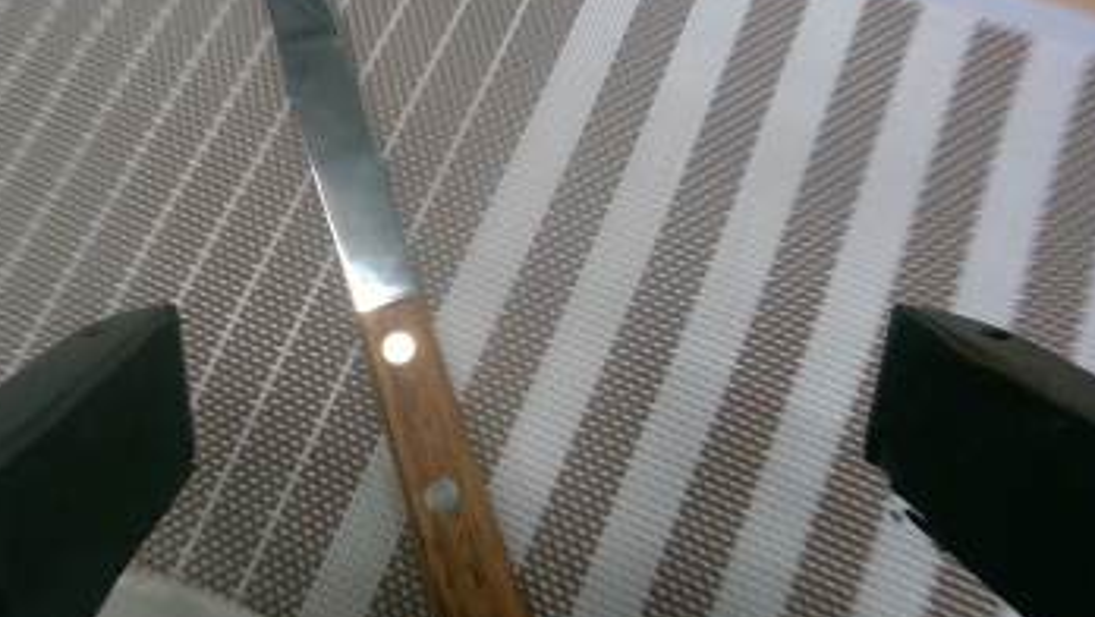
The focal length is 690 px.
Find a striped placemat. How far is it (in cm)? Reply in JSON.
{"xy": [722, 146], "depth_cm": 14.2}
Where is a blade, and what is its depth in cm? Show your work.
Position in the image: (316, 58)
Edge pixels: (298, 113), (358, 94)
Size in pixels = sqrt((358 - 298)^2 + (113 - 94)^2) = 63 px
True size ≈ 1.4 cm
Depth = focal length * true size / size in pixels = 690 * 1.4 / 63 = 15.3 cm
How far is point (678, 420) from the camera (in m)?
0.130
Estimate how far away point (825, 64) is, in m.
0.145
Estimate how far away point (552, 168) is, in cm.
14.3
